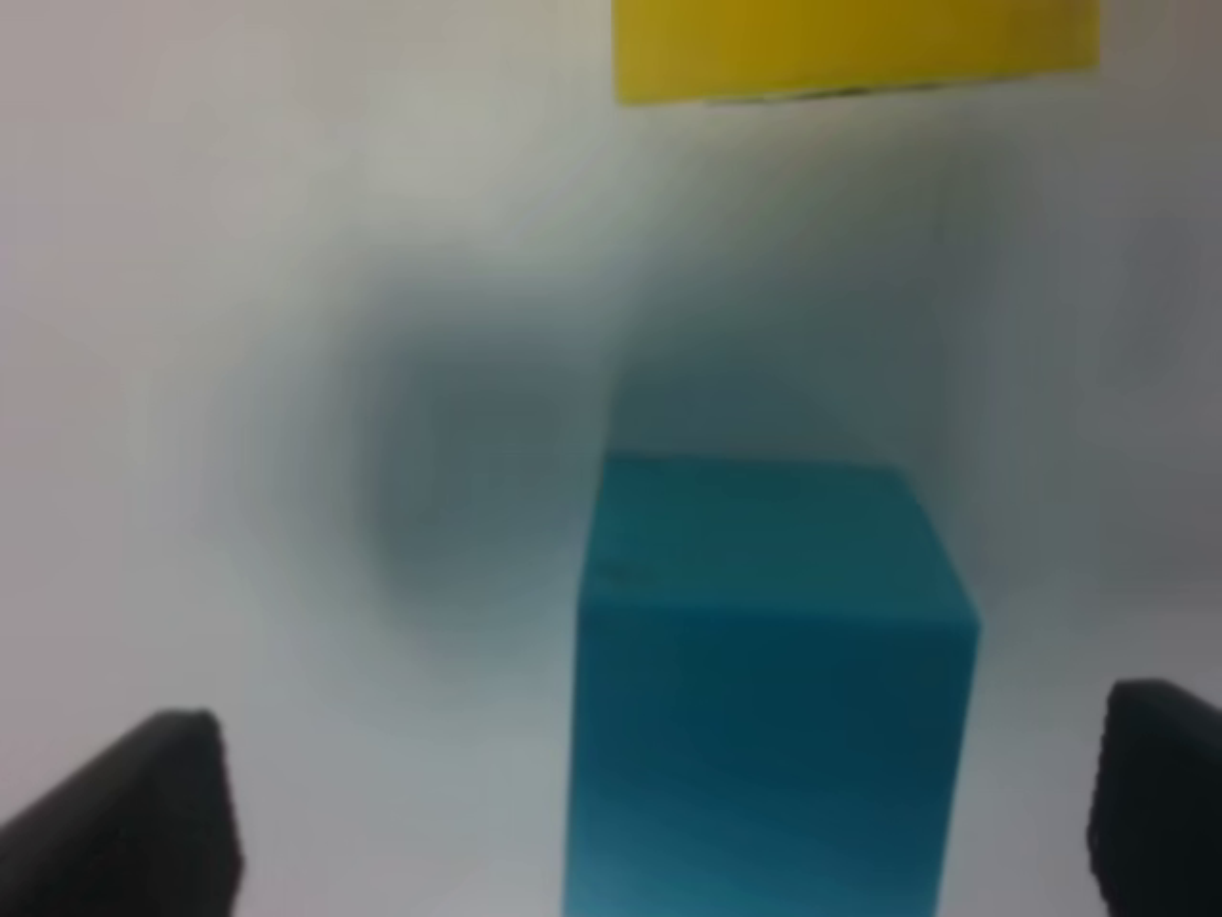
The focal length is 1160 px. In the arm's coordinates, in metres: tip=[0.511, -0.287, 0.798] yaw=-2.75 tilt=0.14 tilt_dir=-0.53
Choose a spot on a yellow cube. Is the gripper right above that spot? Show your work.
Yellow cube: pixel (856, 41)
Going straight down, the gripper lands at: (639, 749)
Gap right in the image ~ 0.017 m
Gap up in the image ~ 0.070 m
Image right, in the arm's axes = (cos(yaw), sin(yaw)) = (cos(-2.75), sin(-2.75)) = (-0.924, -0.382)
Image up, in the arm's axes = (-sin(yaw), cos(yaw)) = (0.382, -0.924)
Move = gap right * image right + gap up * image up = 0.017 * (-0.924, -0.382) + 0.070 * (0.382, -0.924) = (0.011, -0.071) m
New position = tip + move = (0.511, -0.287) + (0.011, -0.071) = (0.522, -0.358) m
Length of the move = sqrt(0.011**2 + (-0.071)**2) = 0.072 m
Lined up (within 0.02 m)? 0.072 >= 0.02, so no
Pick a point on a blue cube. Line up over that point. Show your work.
Blue cube: pixel (764, 669)
Going straight down, the gripper lands at: (639, 749)
Gap right in the image ~ 0.012 m
Gap up in the image ~ 0.010 m
Image right, in the arm's axes = (cos(yaw), sin(yaw)) = (cos(-2.75), sin(-2.75)) = (-0.924, -0.382)
Image up, in the arm's axes = (-sin(yaw), cos(yaw)) = (0.382, -0.924)
Move = gap right * image right + gap up * image up = 0.012 * (-0.924, -0.382) + 0.010 * (0.382, -0.924) = (-0.007, -0.014) m
New position = tip + move = (0.511, -0.287) + (-0.007, -0.014) = (0.504, -0.301) m
Length of the move = sqrt((-0.007)**2 + (-0.014)**2) = 0.016 m
Already lined up (within 0.02 m)? 0.016 < 0.02, so yes
